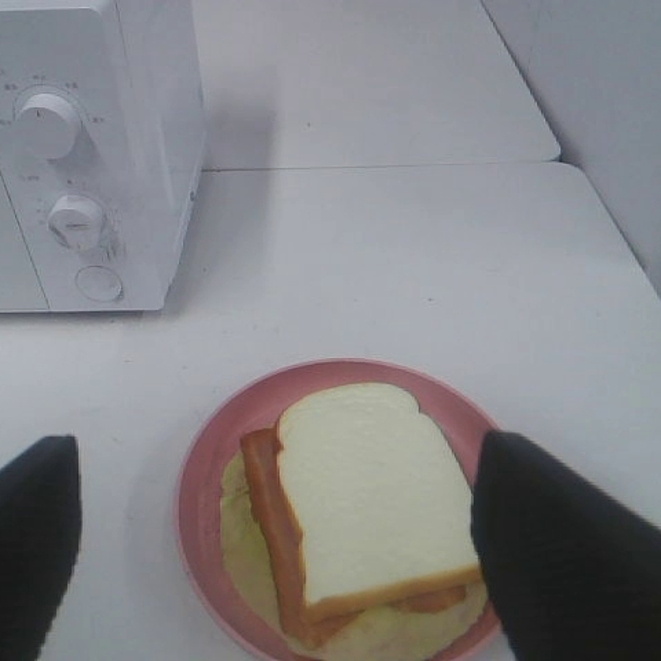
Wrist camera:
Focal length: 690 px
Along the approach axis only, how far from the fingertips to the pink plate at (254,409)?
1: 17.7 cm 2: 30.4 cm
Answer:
2
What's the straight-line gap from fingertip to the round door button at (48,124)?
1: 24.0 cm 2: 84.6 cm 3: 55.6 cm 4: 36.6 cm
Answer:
4
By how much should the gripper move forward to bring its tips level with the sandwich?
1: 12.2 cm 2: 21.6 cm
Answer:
2
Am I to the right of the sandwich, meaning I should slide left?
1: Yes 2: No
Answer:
2
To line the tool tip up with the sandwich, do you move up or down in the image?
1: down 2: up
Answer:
1
